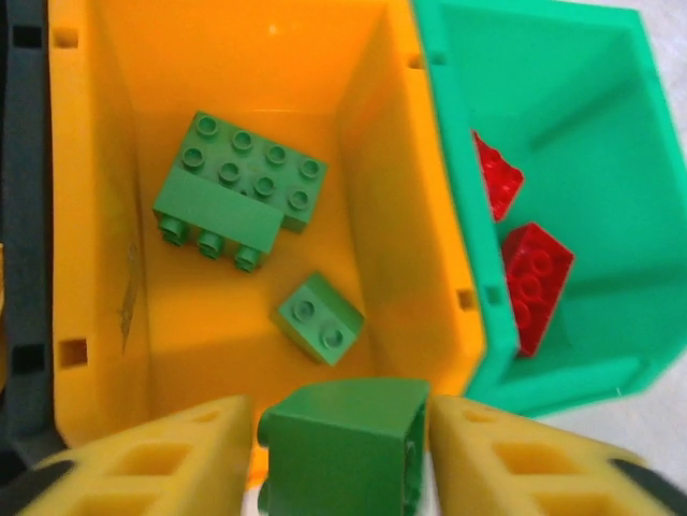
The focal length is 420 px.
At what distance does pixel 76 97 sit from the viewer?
0.117m

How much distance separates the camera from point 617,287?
8.26 inches

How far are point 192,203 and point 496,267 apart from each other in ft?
0.377

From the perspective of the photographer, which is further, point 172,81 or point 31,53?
point 172,81

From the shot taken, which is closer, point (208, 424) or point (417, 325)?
point (208, 424)

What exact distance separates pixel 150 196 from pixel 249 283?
0.059 meters

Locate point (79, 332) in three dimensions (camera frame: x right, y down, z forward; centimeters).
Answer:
(-6.5, 1.8, 10.5)

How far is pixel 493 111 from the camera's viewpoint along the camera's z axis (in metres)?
0.248

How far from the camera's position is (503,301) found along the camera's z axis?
140mm

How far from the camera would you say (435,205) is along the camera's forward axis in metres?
0.144

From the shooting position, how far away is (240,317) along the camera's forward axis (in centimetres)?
19.1

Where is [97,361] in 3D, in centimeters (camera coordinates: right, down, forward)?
(-6.0, 2.6, 10.5)

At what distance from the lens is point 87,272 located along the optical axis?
0.356 feet

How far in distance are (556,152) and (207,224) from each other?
0.641 ft

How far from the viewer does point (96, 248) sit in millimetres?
111

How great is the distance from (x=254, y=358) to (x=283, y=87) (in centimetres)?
12.6

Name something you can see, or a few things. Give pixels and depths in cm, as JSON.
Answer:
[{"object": "black container", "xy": [23, 215], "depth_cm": 10.8}, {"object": "green container", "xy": [601, 140], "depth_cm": 21.2}, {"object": "green lego", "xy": [344, 442], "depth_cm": 7.6}, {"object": "orange-yellow container", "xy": [97, 269], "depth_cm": 11.1}]

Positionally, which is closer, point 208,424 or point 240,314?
point 208,424
